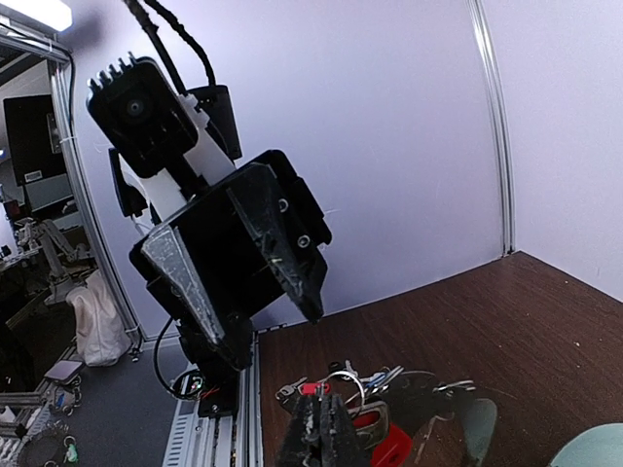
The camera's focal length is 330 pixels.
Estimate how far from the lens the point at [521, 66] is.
About 59.3 centimetres
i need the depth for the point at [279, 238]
About 12.2 centimetres
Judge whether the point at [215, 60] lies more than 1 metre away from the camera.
No
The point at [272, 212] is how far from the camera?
About 13.0 centimetres
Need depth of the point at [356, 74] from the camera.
About 65.8 centimetres
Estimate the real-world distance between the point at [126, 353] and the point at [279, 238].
About 77.5 centimetres
